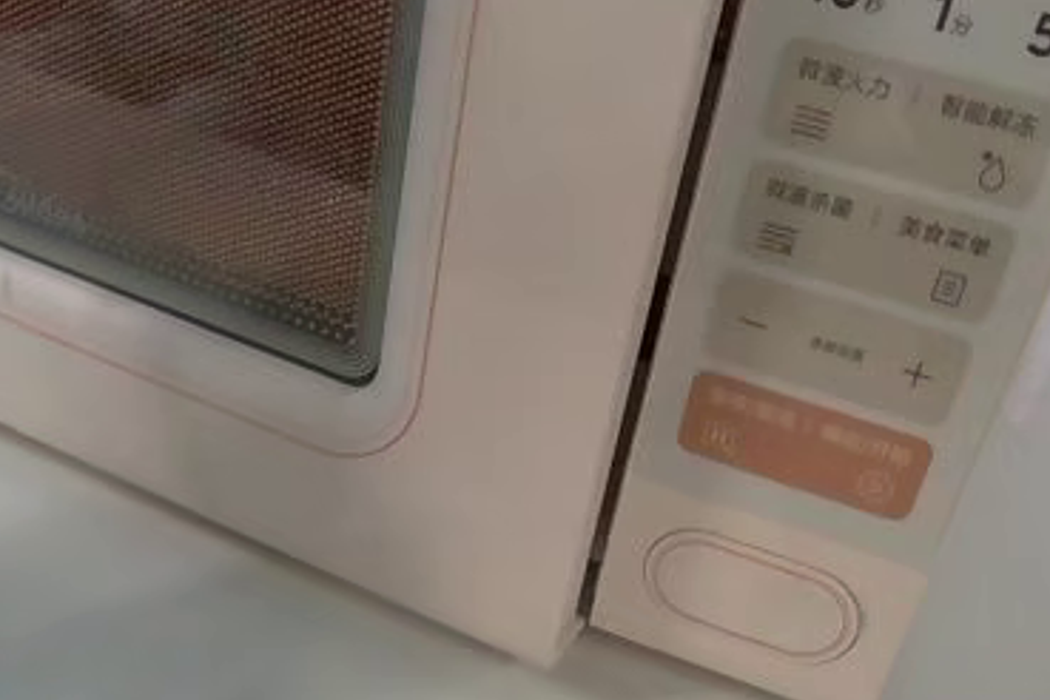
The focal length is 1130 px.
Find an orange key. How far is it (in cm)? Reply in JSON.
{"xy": [806, 459], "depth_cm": 27.3}
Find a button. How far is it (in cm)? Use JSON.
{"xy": [761, 587], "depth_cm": 29.2}
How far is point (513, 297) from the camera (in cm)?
26.9
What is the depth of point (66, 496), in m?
0.344
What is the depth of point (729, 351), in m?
0.269
